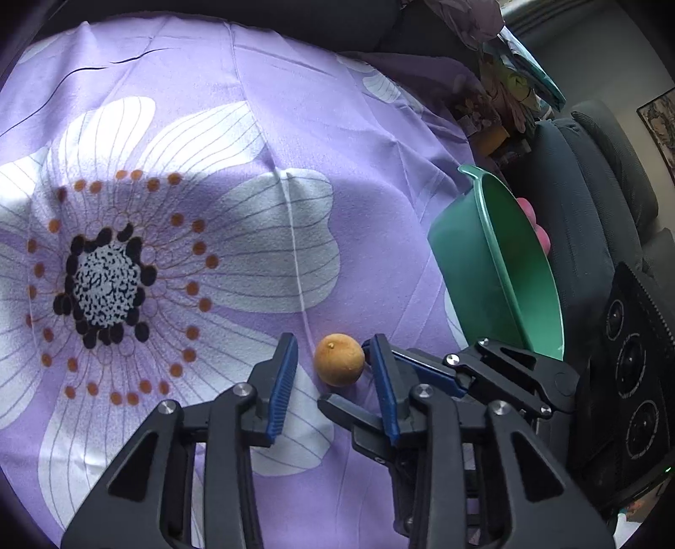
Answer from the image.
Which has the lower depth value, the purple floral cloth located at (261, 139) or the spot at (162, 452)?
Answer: The spot at (162, 452)
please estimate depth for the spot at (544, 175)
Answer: 0.545 meters
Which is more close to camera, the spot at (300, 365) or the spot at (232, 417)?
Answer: The spot at (232, 417)
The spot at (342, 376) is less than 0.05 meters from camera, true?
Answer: No
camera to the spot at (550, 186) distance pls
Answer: 0.540 meters
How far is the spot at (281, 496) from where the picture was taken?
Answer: 0.091 meters
